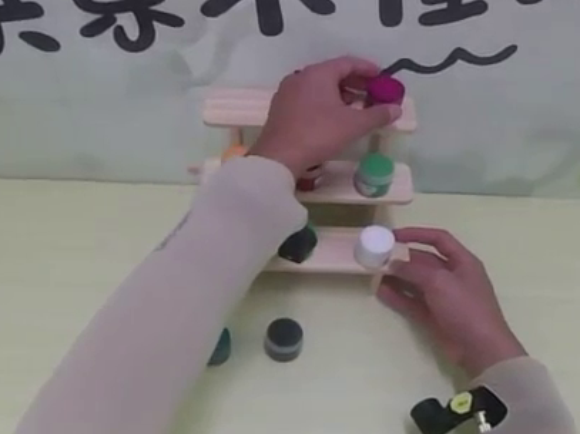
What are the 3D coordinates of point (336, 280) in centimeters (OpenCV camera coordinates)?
(4.6, 6.8, 65.8)

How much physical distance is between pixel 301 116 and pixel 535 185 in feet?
1.190

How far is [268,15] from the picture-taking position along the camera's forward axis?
0.544m

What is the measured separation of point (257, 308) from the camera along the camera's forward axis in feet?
2.104

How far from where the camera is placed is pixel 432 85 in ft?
2.042

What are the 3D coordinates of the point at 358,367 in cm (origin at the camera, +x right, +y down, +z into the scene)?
(6.2, 14.8, 60.9)

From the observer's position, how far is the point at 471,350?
0.547m

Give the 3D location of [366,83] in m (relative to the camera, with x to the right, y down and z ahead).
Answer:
(0.070, -0.135, 0.594)

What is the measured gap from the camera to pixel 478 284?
57.1 cm

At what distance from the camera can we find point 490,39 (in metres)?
0.561

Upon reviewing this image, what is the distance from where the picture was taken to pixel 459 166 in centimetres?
73.6

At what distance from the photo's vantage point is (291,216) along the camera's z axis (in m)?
0.480

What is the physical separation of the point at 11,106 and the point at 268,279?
0.314 m

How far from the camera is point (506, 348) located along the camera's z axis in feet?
1.774
